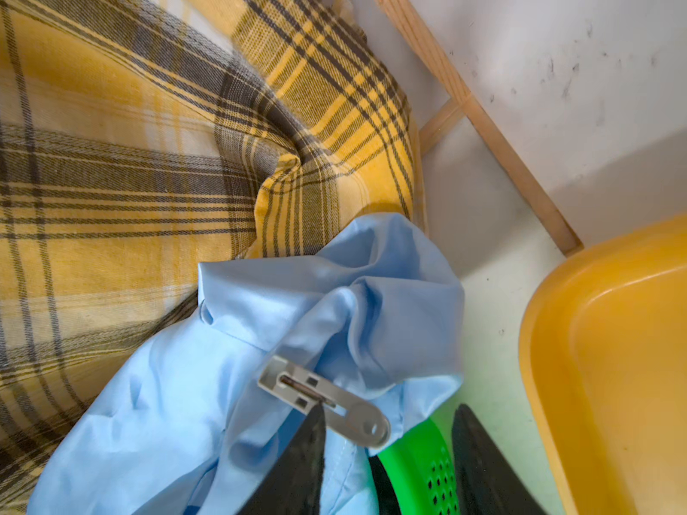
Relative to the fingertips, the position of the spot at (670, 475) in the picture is lower.
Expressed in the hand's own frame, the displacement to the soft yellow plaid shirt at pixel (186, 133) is 15.6 centimetres left, 6.7 centimetres up and 17.2 centimetres forward.
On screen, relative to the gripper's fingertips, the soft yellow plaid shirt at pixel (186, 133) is higher.
